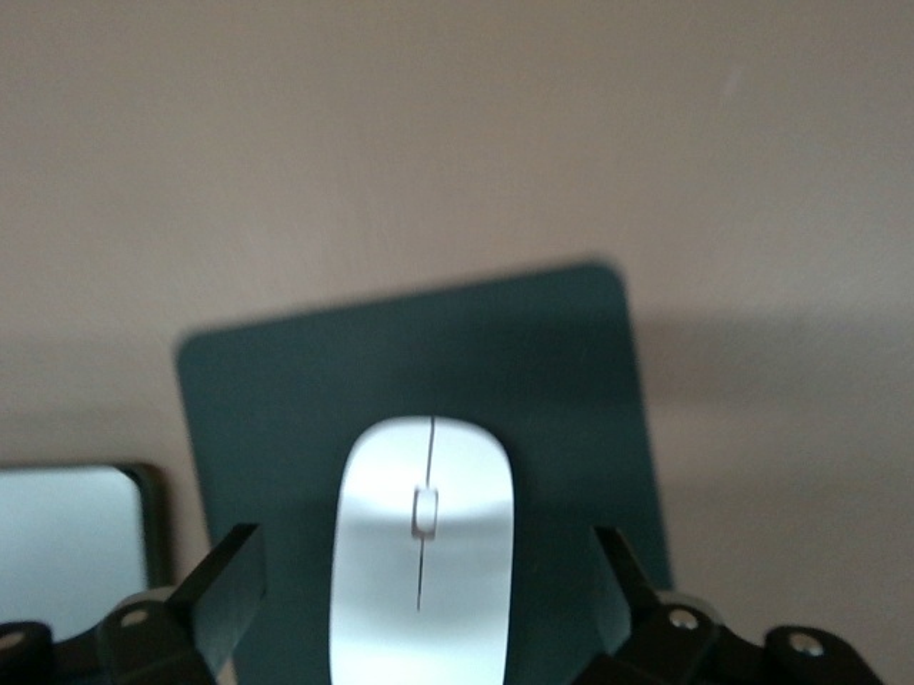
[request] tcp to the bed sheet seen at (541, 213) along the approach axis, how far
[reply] Bed sheet not visible.
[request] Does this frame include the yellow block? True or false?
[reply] False.
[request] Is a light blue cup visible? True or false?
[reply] False.
